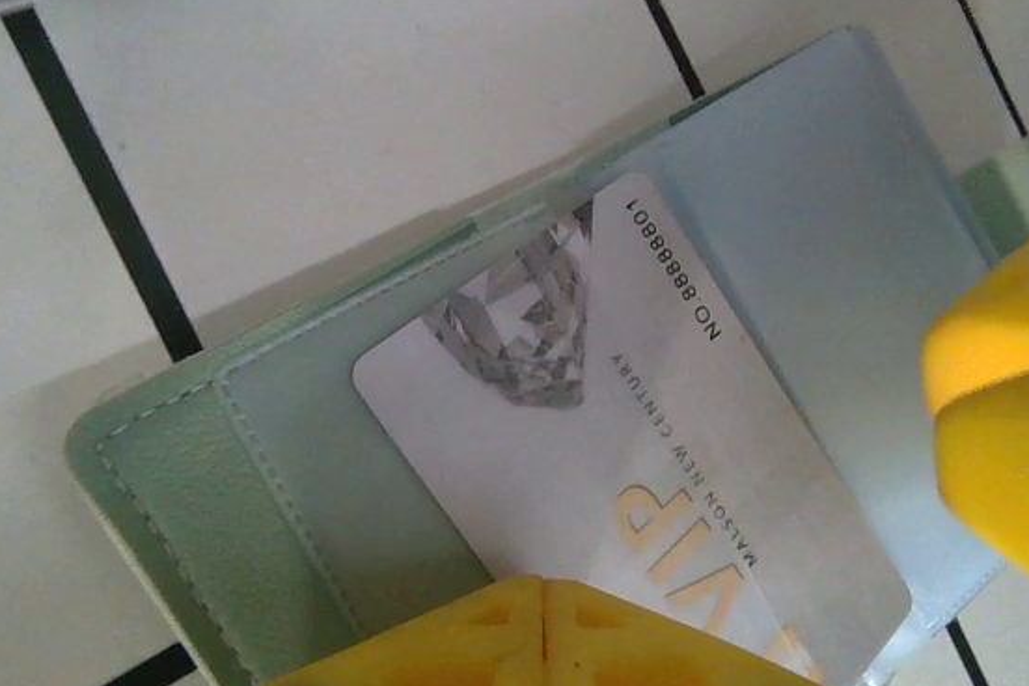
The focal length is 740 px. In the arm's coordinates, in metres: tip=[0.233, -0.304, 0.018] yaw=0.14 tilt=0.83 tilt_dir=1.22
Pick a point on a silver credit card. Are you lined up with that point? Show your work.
Silver credit card: pixel (621, 440)
Where the gripper would land if it went straight down: (504, 612)
Error right in the picture ≈ 0.013 m
Error up in the picture ≈ 0.023 m
Picture right, in the arm's axes = (cos(yaw), sin(yaw)) = (cos(0.14), sin(0.14)) = (0.990, 0.140)
Picture up, in the arm's axes = (-sin(yaw), cos(yaw)) = (-0.140, 0.990)
Move = error right * picture right + error up * picture up = 0.013 * (0.990, 0.140) + 0.023 * (-0.140, 0.990) = (0.010, 0.025) m
Target = tip + move = (0.233, -0.304) + (0.010, 0.025) = (0.243, -0.279) m
Length of the move = sqrt(0.010^2 + 0.025^2) = 0.027 m
Lined up (within 0.02 m)? 0.027 >= 0.02, so no
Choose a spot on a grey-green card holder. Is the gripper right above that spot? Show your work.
Grey-green card holder: pixel (155, 478)
Where the gripper would land if it went straight down: (504, 612)
Error right in the picture ≈ -0.045 m
Error up in the picture ≈ 0.016 m
Picture right, in the arm's axes = (cos(yaw), sin(yaw)) = (cos(0.14), sin(0.14)) = (0.990, 0.140)
Picture up, in the arm's axes = (-sin(yaw), cos(yaw)) = (-0.140, 0.990)
Move = error right * picture right + error up * picture up = -0.045 * (0.990, 0.140) + 0.016 * (-0.140, 0.990) = (-0.047, 0.010) m
Target = tip + move = (0.233, -0.304) + (-0.047, 0.010) = (0.186, -0.294) m
Length of the move = sqrt((-0.047)^2 + 0.010^2) = 0.048 m
Lined up (within 0.02 m)? 0.048 >= 0.02, so no
